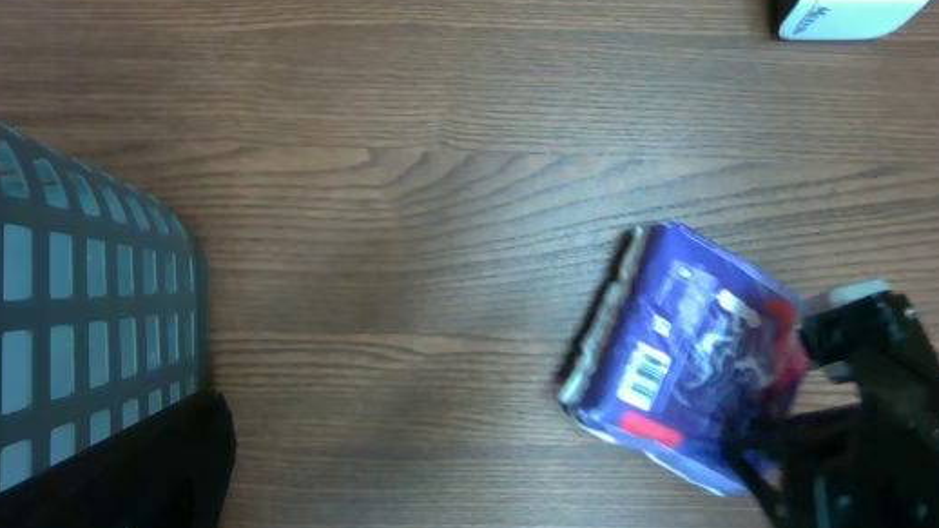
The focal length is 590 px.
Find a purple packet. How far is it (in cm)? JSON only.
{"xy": [693, 361], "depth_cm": 33.7}
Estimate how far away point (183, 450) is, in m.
0.082
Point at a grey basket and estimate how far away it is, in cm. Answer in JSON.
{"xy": [77, 258], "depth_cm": 23.1}
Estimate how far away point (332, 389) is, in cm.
38.3
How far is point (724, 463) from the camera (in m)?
0.336
